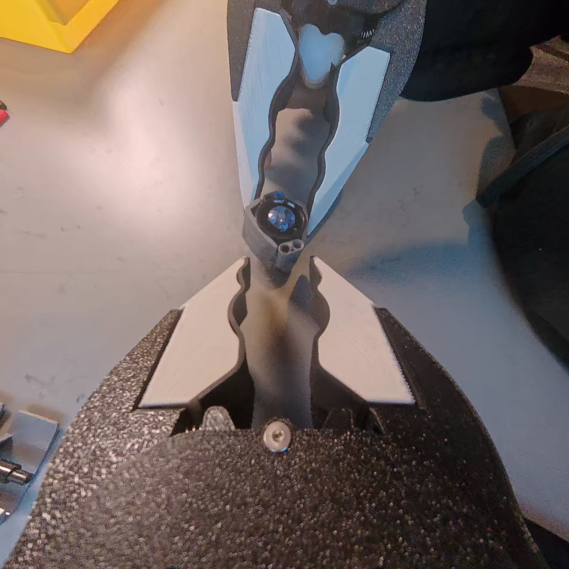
**Question:** Determine whether the surface at (279, 185) is located at a distance greater than 8 cm from the camera.
**Answer:** Yes.

**Question:** How far from the surface at (0, 16) is the surface at (113, 185)?
**Answer:** 19.5 cm.

**Question:** The surface at (86, 87) and the surface at (473, 390): which of them is farther from the lens?
**Answer:** The surface at (86, 87).

